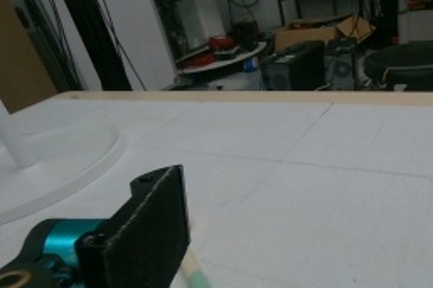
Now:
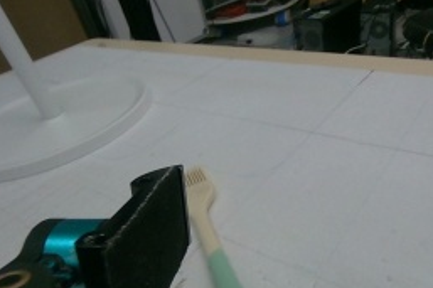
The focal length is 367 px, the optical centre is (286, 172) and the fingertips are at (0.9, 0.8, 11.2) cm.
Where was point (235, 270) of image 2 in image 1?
[213, 287]
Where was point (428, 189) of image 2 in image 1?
[387, 201]
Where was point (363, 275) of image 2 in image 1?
[331, 280]
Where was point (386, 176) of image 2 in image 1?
[349, 193]
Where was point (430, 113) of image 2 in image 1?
[385, 136]
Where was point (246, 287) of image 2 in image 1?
out of view
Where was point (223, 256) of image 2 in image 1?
[202, 277]
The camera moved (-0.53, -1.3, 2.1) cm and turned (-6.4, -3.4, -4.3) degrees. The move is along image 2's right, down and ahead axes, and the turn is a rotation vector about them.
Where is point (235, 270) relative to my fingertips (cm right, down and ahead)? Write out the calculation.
Same point in image 1: (213, 287)
Lens distortion: small
Corrected for the turn = (213, 287) rotated by (6.4, 3.4, 4.3) degrees = (230, 238)
Parallax in y = 238 − 270 = -32 px
Pixels from centre = 238 − 172 = 66 px
Depth = (focal length × move down − pixels from centre × move ahead) / parallax = (367 × (-1.3) − 66 × 2.1) / (-32) = (-477.1 − 138.6) / (-32) = -615.7 / (-32) = 19.2 cm
Right of the camera = (x − centre x) × depth / focal length = (235 − 286) × 19.2 / 367 = -2.7 cm
Down from the camera = (y − centre y) × depth / focal length = (270 − 172) × 19.2 / 367 = 5.1 cm
Offset = (right, down, depth) − fingertips = (-2.7, 5.1, 19.2) − (0.9, 0.8, 11.2) = (-3.6, 4.3, 8.0) cm
Between the fingers? no
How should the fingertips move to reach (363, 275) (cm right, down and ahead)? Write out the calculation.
Same point in image 1: (331, 280)
Lens distortion: small
Corrected for the turn = (331, 280) rotated by (6.4, 3.4, 4.3) degrees = (345, 241)
Parallax in y = 241 − 275 = -34 px
Pixels from centre = 241 − 172 = 69 px
Depth = (focal length × move down − pixels from centre × move ahead) / parallax = (367 × (-1.3) − 69 × 2.1) / (-34) = (-477.1 − 144.9) / (-34) = -622 / (-34) = 18.3 cm
Right of the camera = (x − centre x) × depth / focal length = (363 − 286) × 18.3 / 367 = 3.8 cm
Down from the camera = (y − centre y) × depth / focal length = (275 − 172) × 18.3 / 367 = 5.1 cm
Offset = (right, down, depth) − fingertips = (3.8, 5.1, 18.3) − (0.9, 0.8, 11.2) = (2.9, 4.3, 7.1) cm
Between the fingers? no
